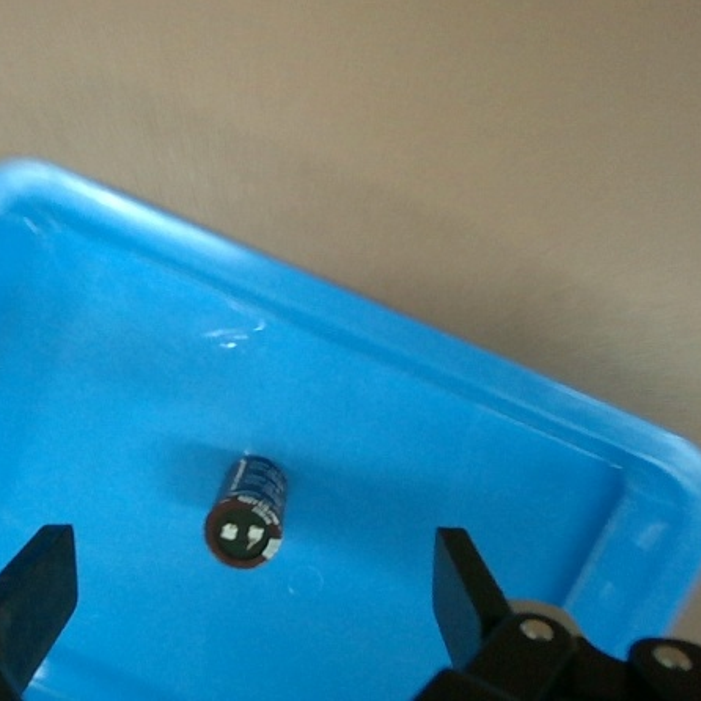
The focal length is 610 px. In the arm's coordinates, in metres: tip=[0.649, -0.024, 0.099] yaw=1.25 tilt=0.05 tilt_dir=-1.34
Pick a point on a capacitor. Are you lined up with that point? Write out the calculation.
Capacitor: at (244, 527)
Going straight down, the gripper lands at: (279, 442)
Error right in the picture ≈ -0.010 m
Error up in the picture ≈ -0.019 m
Picture right, in the arm's axes = (cos(yaw), sin(yaw)) = (cos(1.25), sin(1.25)) = (0.315, 0.949)
Picture up, in the arm's axes = (-sin(yaw), cos(yaw)) = (-0.949, 0.315)
Move = error right × picture right + error up × picture up = -0.010 × (0.315, 0.949) + (-0.019) × (-0.949, 0.315) = (0.015, -0.015) m
New position = tip + move = (0.649, -0.024) + (0.015, -0.015) = (0.664, -0.039) m
Distance to move = √(0.015² + (-0.015)²) = 0.021 m
Lined up (within 0.02 m)? 0.021 ≥ 0.02, so no
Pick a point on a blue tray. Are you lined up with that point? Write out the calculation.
Blue tray: at (101, 351)
Going straight down, the gripper lands at: (279, 442)
Error right in the picture ≈ -0.078 m
Error up in the picture ≈ 0.042 m
Picture right, in the arm's axes = (cos(yaw), sin(yaw)) = (cos(1.25), sin(1.25)) = (0.315, 0.949)
Picture up, in the arm's axes = (-sin(yaw), cos(yaw)) = (-0.949, 0.315)
Move = error right × picture right + error up × picture up = -0.078 × (0.315, 0.949) + 0.042 × (-0.949, 0.315) = (-0.064, -0.061) m
New position = tip + move = (0.649, -0.024) + (-0.064, -0.061) = (0.585, -0.085) m
Distance to move = √((-0.064)² + (-0.061)²) = 0.088 m
Lined up (within 0.02 m)? 0.088 ≥ 0.02, so no
